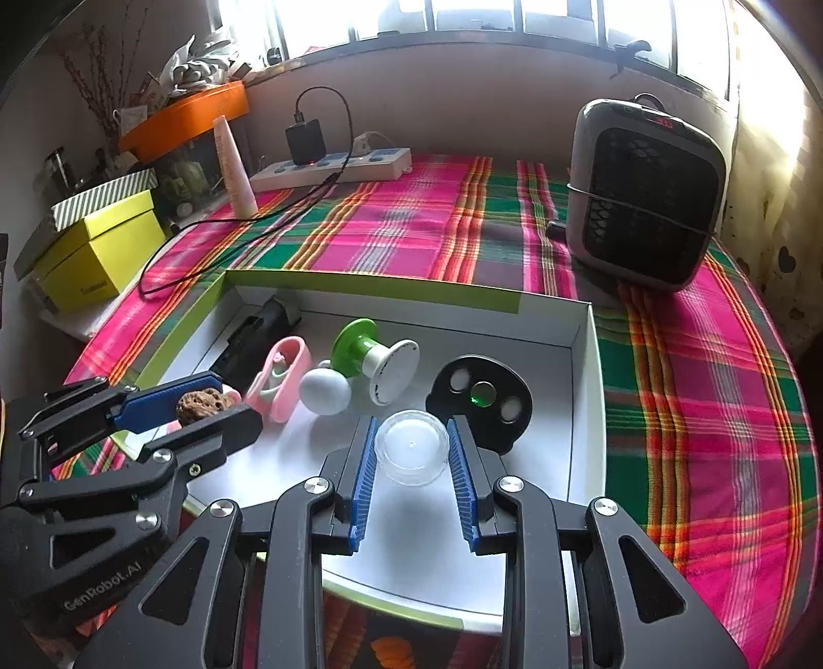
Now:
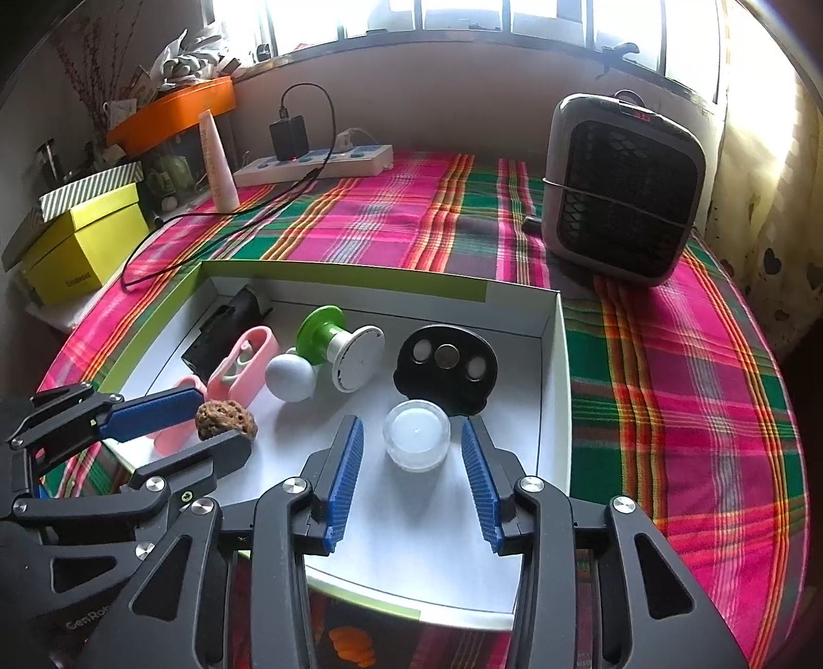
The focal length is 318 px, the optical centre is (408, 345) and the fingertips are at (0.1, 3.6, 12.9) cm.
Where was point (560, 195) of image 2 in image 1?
[585, 202]
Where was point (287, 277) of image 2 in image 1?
[316, 287]
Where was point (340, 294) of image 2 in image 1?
[370, 304]
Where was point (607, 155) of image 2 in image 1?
[630, 163]
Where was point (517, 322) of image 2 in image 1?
[548, 332]
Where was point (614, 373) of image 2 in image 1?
[640, 381]
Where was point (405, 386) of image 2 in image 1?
[439, 402]
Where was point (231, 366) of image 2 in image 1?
[266, 380]
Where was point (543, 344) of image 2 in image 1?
[573, 354]
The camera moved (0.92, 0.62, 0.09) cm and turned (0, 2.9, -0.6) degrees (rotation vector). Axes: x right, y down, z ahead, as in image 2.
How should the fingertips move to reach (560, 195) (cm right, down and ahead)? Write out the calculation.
Same point in image 1: (585, 202)
Lens distortion: noticeable, but triangulation still works here
Without the rotation = (585, 202) rotated by (0, -2.9, 0.6) degrees = (566, 207)
Disparity in y = 207 - 195 = 12 px
Pixels from centre = 207 - 345 = -138 px
Depth = (focal length * move down - pixels from centre * move ahead) / disparity = (318 * 0.62 - (-138) * 0.09) / 12 = (197.16 - (-12.42)) / 12 = 209.58 / 12 = 17.5 cm
Right of the camera ~ 10.0 cm
Down from the camera ~ -9.9 cm
From the fingertips = (right, down, depth) - fingertips = (10.0, -9.9, 17.5) - (0.1, 3.6, 12.9) = (9.9, -13.5, 4.6) cm
Is that point where the fingertips would close? no
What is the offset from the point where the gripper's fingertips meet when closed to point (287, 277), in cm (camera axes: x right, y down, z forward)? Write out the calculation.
Same point in image 1: (316, 287)
Lens distortion: too large to triangulate
Estimated depth ~ 18.4 cm
Right of the camera ~ -7.5 cm
Down from the camera ~ -4.2 cm
From the fingertips = (right, down, depth) - fingertips = (-7.5, -4.2, 18.4) - (0.1, 3.6, 12.9) = (-7.6, -7.8, 5.5) cm
Is that point where the fingertips would close? no
